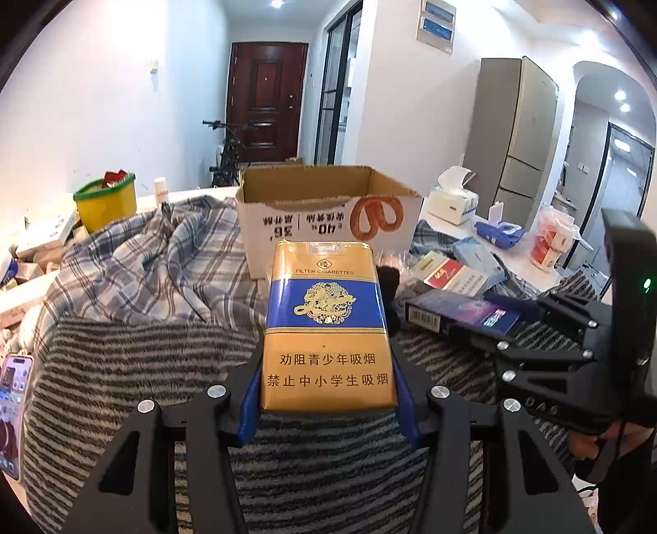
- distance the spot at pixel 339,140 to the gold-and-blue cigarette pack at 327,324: 277.7 cm
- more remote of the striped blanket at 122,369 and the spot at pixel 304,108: the spot at pixel 304,108
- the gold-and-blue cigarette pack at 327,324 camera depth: 10.0 cm
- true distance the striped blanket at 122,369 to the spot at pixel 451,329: 24.1 cm
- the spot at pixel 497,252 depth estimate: 44.7 cm
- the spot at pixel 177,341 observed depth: 14.7 cm
